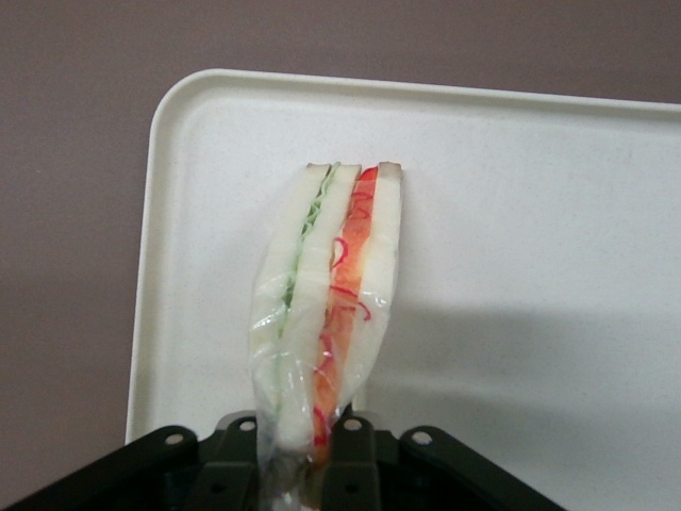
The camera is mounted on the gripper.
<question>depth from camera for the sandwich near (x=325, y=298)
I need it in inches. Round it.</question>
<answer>6</answer>
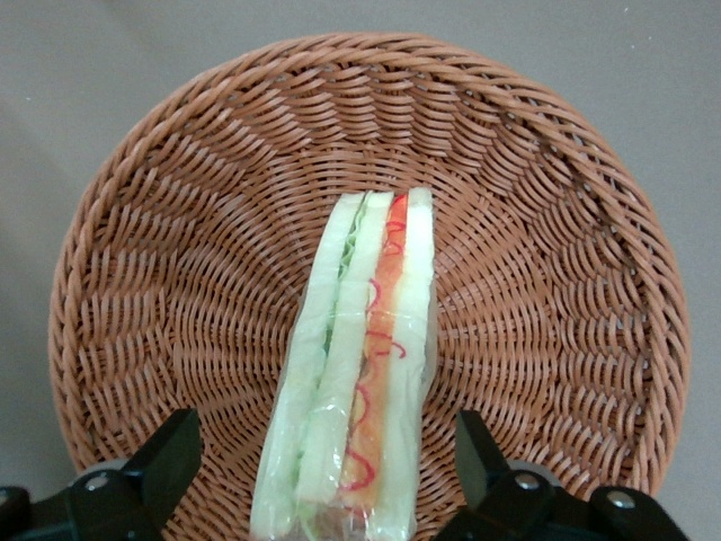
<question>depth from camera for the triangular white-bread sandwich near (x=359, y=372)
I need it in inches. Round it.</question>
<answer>6</answer>
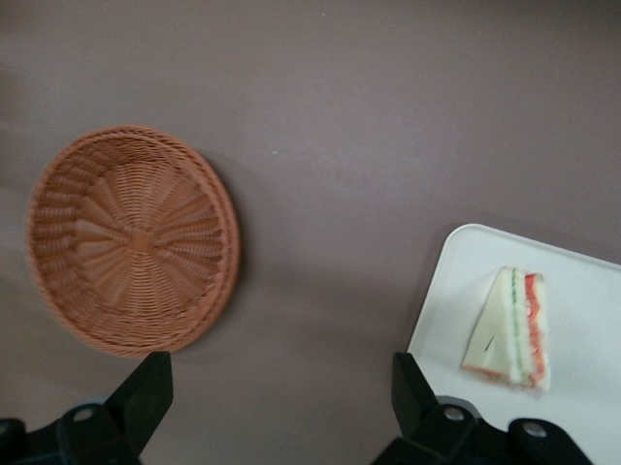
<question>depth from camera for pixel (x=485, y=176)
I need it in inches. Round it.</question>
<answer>18</answer>
